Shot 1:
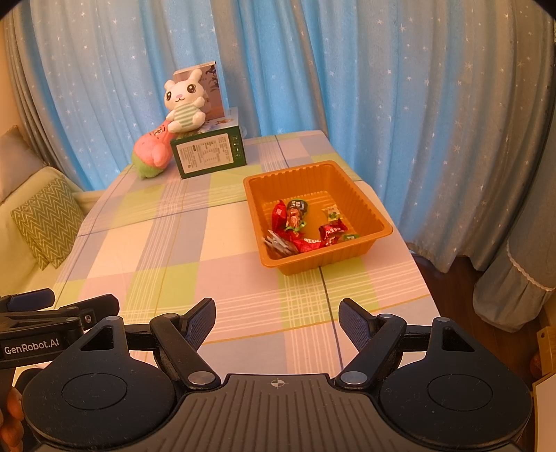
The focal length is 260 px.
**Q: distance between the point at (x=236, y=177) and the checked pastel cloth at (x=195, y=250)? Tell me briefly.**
I get 27.4 cm.

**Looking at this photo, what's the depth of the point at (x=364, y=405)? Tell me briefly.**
Looks like 4.7 cm.

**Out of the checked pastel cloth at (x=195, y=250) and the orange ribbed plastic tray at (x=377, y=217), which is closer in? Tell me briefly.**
The nearer one is the orange ribbed plastic tray.

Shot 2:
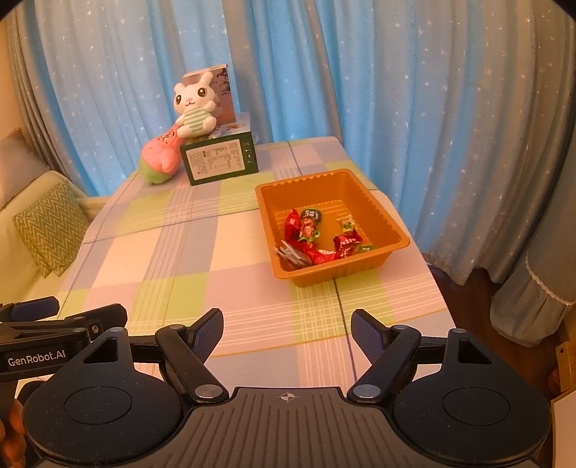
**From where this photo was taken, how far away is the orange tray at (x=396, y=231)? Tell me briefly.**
It's roughly 40.7 cm from the lens.

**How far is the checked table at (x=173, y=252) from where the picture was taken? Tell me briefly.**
Approximately 53.1 cm.

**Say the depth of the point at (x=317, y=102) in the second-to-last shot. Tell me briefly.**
Approximately 80.9 cm.

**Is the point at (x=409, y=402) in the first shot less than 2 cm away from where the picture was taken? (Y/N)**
N

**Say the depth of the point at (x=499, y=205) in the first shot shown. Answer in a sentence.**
The point at (x=499, y=205) in the first shot shown sits about 92.1 cm away.

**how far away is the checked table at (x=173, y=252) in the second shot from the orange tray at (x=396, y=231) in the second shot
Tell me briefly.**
Roughly 43.2 cm.

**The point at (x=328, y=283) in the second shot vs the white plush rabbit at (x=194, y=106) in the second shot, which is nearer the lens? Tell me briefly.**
Looks like the point at (x=328, y=283) in the second shot.

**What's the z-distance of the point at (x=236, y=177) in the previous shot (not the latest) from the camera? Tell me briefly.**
Looks like 69.1 cm.

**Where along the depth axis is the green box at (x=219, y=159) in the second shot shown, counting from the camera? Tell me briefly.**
About 69.2 cm.

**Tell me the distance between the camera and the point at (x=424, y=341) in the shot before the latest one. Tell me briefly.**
About 8.0 cm.

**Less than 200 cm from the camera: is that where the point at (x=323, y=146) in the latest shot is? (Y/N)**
Y

